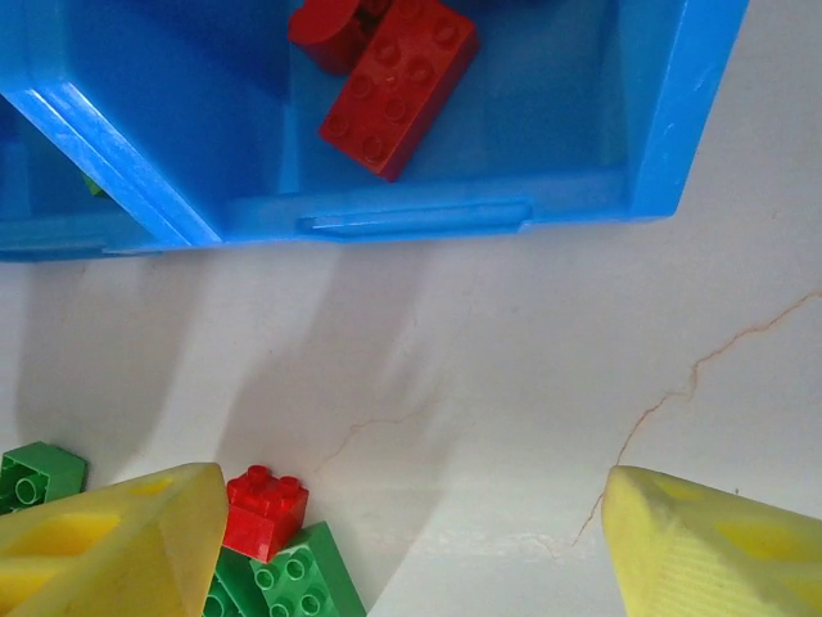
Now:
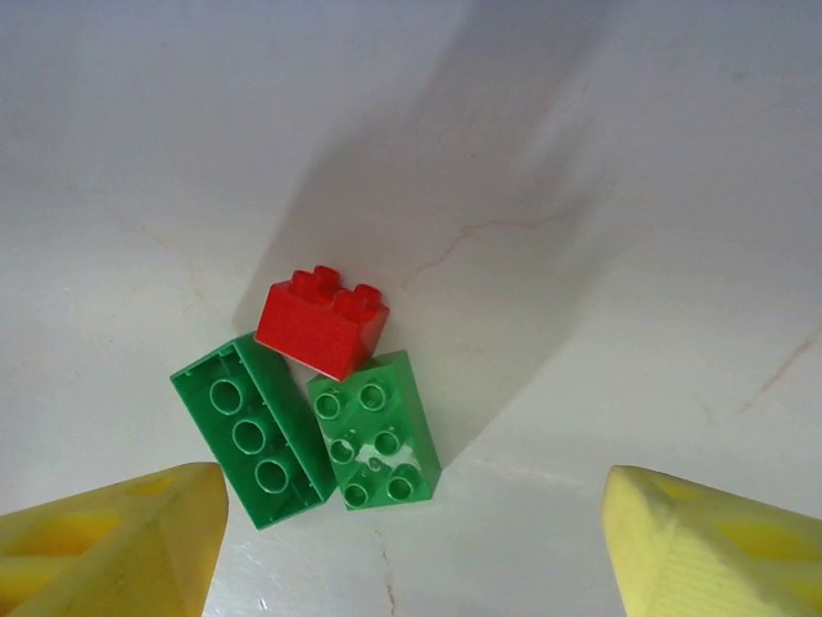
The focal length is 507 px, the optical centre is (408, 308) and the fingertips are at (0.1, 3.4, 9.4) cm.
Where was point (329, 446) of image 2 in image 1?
[270, 610]
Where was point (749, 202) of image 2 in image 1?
[540, 393]
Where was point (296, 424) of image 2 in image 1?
[246, 595]
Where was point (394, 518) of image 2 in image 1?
out of view
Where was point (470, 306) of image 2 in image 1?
[366, 483]
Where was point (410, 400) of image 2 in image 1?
[330, 562]
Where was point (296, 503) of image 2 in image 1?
out of view
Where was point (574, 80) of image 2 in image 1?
[407, 319]
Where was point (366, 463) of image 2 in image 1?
out of view
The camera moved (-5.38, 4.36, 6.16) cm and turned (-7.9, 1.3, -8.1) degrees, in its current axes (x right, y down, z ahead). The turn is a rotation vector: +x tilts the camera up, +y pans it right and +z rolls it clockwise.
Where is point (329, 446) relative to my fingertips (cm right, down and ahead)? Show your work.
In image 1: (270, 610)
Lens distortion: small
With the camera's turn undone = (270, 610) rotated by (7.9, -1.3, 8.1) degrees = (233, 503)
Disparity in x = 233 - 329 = -96 px
Pixels from centre = 233 - 408 = -175 px
Depth = (focal length × move right - pixels from centre × move ahead) / disparity = (507 × (-5.38) - (-175) × 6.16) / (-96) = (-2727.66 - (-1078)) / (-96) = -1649.66 / (-96) = 17.2 cm
Right of the camera = (x - centre x) × depth / focal length = (329 - 408) × 17.2 / 507 = -2.7 cm
Down from the camera = (y - centre y) × depth / focal length = (446 - 308) × 17.2 / 507 = 4.7 cm
From the fingertips = (right, down, depth) - fingertips = (-2.7, 4.7, 17.2) - (0.1, 3.4, 9.4) = (-2.8, 1.3, 7.8) cm
Would the fingertips close on that exact spot? no
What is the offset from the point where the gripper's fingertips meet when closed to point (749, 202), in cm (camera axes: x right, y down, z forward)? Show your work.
In image 1: (540, 393)
Lens distortion: small
With the camera's turn undone = (540, 393) rotated by (7.9, -1.3, 8.1) degrees = (518, 339)
Disparity in x = 518 - 749 = -231 px
Pixels from centre = 518 - 408 = 110 px
Depth = (focal length × move right - pixels from centre × move ahead) / disparity = (507 × (-5.38) - 110 × 6.16) / (-231) = (-2727.66 - 677.6) / (-231) = -3405.26 / (-231) = 14.7 cm
Right of the camera = (x - centre x) × depth / focal length = (749 - 408) × 14.7 / 507 = 9.9 cm
Down from the camera = (y - centre y) × depth / focal length = (202 - 308) × 14.7 / 507 = -3.1 cm
From the fingertips = (right, down, depth) - fingertips = (9.9, -3.1, 14.7) - (0.1, 3.4, 9.4) = (9.8, -6.5, 5.3) cm
Would the fingertips close on that exact spot? no
